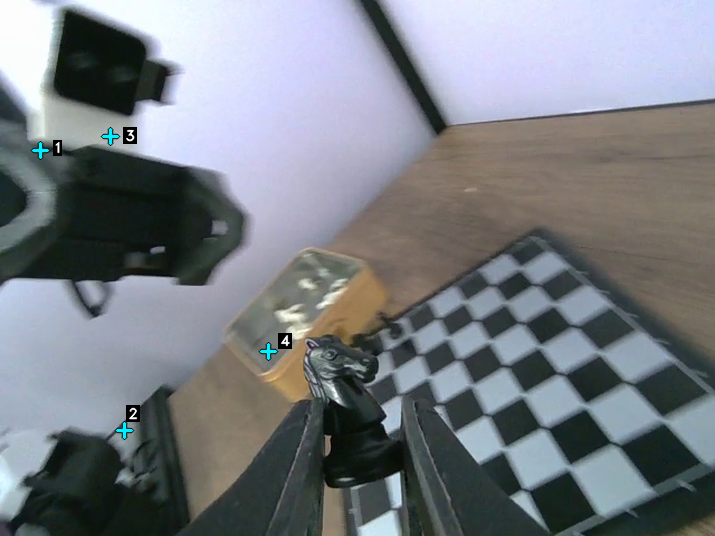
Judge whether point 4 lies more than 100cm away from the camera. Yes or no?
no
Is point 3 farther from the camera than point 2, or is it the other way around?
point 2
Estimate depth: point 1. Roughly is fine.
about 16cm
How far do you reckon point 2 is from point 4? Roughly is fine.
about 31cm
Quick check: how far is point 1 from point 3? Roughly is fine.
about 7cm
